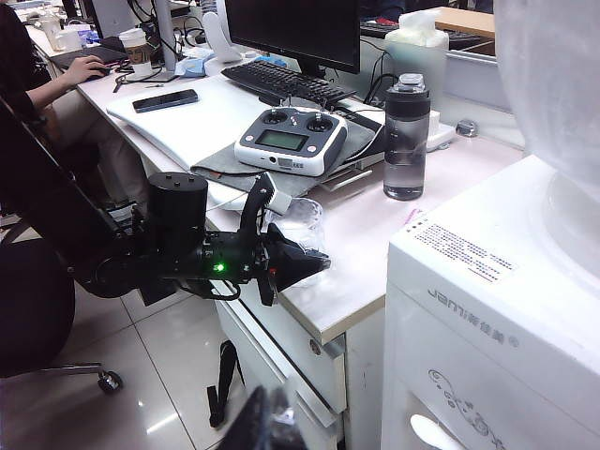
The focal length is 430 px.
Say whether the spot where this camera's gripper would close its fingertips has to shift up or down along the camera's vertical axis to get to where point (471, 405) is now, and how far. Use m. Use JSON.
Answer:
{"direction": "down", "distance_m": 0.097}

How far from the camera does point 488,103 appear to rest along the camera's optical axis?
89.9 centimetres

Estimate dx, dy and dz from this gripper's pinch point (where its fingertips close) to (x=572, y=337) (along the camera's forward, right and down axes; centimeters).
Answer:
(14.0, 15.6, 2.6)

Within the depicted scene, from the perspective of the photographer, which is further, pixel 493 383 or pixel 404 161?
pixel 404 161

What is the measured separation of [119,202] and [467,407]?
1.97m

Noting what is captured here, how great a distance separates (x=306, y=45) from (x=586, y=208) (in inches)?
33.17

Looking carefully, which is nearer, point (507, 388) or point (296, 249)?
point (507, 388)

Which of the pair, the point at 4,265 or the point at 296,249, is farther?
the point at 4,265

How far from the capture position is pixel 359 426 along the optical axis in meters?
0.66

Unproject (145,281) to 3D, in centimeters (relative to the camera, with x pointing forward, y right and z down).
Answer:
(44.4, -16.6, 6.0)

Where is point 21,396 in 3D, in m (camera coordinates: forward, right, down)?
(1.407, -0.939, 0.570)

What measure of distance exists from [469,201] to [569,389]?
158 mm

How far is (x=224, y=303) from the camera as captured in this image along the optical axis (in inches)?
35.54

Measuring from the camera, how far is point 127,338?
1.58 metres

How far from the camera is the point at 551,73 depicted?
22.9cm

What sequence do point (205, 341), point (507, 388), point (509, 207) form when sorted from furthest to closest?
point (205, 341) → point (509, 207) → point (507, 388)

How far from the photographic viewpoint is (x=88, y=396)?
1.38 m

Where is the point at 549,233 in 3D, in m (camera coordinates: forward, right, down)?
(0.302, 0.172, 0.007)

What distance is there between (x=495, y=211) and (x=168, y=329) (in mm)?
1482

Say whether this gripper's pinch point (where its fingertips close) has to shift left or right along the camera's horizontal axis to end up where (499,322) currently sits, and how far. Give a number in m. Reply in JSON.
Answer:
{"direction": "right", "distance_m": 0.128}

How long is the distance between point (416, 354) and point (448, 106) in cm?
77.3

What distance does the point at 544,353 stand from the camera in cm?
24.4

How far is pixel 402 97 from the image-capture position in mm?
655

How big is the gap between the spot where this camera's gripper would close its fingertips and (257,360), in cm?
77.7

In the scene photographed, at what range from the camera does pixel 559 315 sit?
0.25 meters

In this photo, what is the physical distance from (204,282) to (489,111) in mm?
724

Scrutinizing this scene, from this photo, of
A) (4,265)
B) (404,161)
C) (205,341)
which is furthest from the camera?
(205,341)
